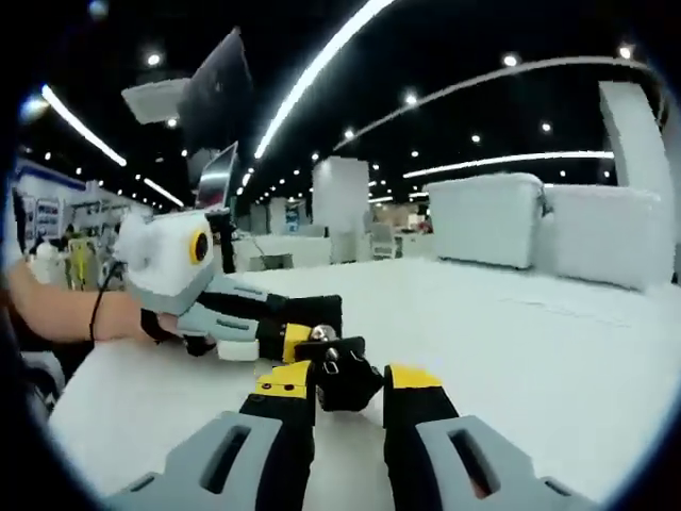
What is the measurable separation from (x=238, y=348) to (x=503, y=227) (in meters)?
0.69

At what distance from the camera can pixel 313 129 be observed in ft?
11.61

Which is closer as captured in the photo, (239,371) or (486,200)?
(239,371)

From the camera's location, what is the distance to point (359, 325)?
0.883ft

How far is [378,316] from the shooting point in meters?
0.29

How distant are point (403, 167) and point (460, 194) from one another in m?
4.61

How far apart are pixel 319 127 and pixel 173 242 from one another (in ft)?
13.52

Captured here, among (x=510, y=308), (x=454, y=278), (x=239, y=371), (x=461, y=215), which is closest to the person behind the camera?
(x=239, y=371)

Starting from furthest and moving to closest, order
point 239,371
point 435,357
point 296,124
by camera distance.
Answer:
point 296,124 > point 435,357 > point 239,371

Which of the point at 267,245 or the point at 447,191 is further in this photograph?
the point at 267,245

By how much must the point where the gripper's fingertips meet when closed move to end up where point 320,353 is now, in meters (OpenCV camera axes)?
(-0.031, 0.009, 0.012)

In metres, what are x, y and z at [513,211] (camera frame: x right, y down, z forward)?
(0.465, -0.130, 0.511)

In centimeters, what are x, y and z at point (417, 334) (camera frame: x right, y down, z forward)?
(7.5, 8.8, 23.5)

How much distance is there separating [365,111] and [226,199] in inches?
131.30

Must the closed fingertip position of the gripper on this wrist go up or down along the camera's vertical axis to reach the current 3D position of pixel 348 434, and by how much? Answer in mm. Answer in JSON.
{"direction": "down", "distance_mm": 52}

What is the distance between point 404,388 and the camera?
2.96 inches

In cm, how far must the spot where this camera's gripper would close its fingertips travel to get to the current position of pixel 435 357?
9.7

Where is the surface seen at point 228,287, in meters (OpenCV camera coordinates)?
(-0.107, 0.027, 0.174)

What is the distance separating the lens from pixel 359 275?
554 mm

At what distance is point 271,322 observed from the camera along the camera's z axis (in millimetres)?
159

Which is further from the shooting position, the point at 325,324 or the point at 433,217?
the point at 433,217

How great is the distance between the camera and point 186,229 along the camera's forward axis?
0.12 metres

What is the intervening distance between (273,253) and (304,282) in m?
1.66

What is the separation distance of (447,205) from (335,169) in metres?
3.93

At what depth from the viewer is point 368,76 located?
2.25 m

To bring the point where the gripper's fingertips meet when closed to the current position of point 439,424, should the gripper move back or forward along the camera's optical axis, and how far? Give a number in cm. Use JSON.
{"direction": "back", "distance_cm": 7.8}

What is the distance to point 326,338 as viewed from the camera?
0.514 feet
